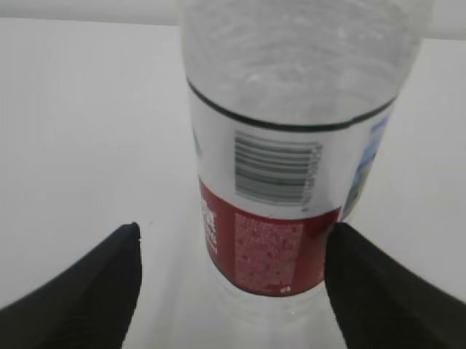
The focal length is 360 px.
gripper-frame vertical shift to the bottle ... up 2.9 centimeters
end effector lateral offset to the bottle ... right 1.6 centimeters
